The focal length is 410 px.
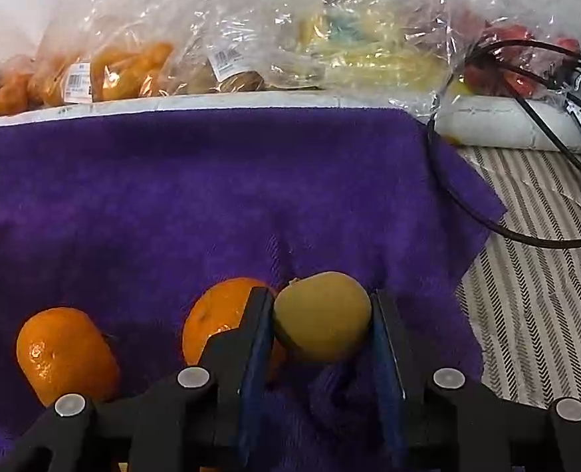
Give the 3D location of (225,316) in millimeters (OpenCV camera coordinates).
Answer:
(-21, 26, 131)

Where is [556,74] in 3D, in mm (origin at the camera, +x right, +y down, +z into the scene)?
(174, -103, 212)

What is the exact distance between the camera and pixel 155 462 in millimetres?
59

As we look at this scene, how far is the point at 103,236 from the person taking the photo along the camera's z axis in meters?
0.216

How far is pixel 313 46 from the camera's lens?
24.9 cm

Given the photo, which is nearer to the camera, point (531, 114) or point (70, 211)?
point (531, 114)

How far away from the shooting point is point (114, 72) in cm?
30.2

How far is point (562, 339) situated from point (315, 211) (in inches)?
5.31

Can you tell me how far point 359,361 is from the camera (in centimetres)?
14.6

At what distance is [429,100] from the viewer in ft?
0.696

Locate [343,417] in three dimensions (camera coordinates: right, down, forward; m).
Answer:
(0.018, 0.064, 0.134)

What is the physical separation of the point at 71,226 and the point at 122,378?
0.112 meters

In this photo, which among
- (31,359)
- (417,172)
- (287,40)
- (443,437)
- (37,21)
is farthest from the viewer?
(37,21)

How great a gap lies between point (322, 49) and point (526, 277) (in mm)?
186

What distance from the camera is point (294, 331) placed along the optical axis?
10.6cm

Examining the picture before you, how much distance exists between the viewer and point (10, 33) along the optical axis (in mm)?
341

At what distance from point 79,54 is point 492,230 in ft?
1.275

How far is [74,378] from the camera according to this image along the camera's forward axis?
0.415 ft

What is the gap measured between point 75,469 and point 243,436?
1.30 inches

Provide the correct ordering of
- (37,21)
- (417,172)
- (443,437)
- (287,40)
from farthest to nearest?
1. (37,21)
2. (287,40)
3. (417,172)
4. (443,437)

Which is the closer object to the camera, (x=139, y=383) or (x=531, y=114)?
(x=139, y=383)

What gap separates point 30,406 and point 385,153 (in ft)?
0.698
